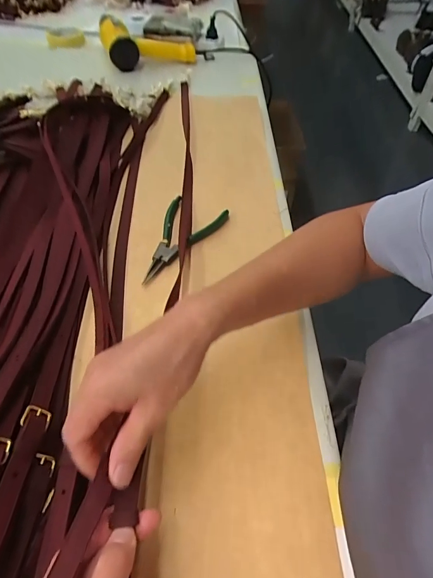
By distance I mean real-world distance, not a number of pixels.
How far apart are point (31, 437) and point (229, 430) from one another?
17.1 centimetres

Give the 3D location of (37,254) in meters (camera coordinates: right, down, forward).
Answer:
(-0.227, -0.044, 0.476)

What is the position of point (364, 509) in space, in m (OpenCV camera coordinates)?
(0.101, 0.150, 0.255)

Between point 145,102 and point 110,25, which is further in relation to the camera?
point 110,25

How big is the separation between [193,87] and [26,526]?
1.106m

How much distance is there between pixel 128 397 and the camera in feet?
0.851

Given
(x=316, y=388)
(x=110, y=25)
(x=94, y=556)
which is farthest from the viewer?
(x=110, y=25)

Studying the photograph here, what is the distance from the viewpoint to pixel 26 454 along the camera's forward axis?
295 mm

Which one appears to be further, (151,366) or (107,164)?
(107,164)

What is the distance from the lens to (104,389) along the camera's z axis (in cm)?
25.7

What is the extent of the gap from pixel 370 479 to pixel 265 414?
126 mm

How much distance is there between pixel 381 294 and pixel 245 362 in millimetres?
222

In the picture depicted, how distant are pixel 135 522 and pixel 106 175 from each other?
18.93 inches

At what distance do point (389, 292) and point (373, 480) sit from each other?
0.294 meters

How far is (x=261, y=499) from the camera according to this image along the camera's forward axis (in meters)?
0.319

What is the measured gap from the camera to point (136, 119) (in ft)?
2.435

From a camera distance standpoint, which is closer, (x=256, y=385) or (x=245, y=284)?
(x=245, y=284)

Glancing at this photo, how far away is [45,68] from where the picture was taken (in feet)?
3.264

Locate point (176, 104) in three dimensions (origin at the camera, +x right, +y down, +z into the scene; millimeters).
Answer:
(-86, -395, 806)

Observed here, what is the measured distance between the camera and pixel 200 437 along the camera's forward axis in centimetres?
35.1

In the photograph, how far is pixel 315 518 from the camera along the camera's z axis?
0.309m

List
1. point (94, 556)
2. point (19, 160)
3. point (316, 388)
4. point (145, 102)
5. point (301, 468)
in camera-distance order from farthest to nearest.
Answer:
point (145, 102) → point (19, 160) → point (316, 388) → point (301, 468) → point (94, 556)

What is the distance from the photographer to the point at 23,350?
14.34 inches
